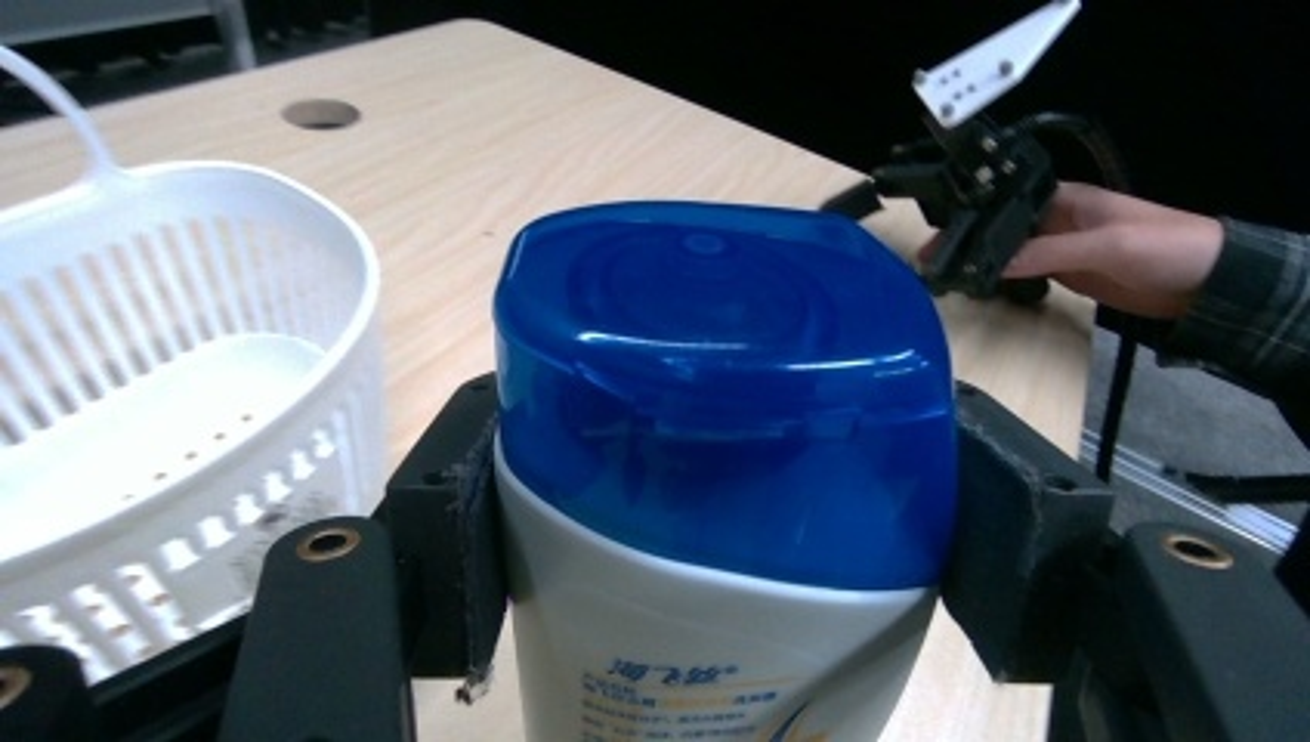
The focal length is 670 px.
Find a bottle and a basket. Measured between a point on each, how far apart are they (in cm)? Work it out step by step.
Bottle: at (724, 437), depth ≈ 6.5 cm
Basket: at (220, 452), depth ≈ 14.4 cm
Difference in the image plane ≈ 10.1 cm
Depth difference = 14.4 - 6.5 = 7.9 cm
Total distance = √(difference in the image plane² + depth difference²) = √(10.1² + 7.9²) = 12.8 cm
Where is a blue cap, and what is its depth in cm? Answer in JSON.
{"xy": [724, 363], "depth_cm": 6.5}
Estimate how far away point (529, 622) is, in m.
0.084
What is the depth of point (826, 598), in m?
0.072
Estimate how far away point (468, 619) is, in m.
0.074
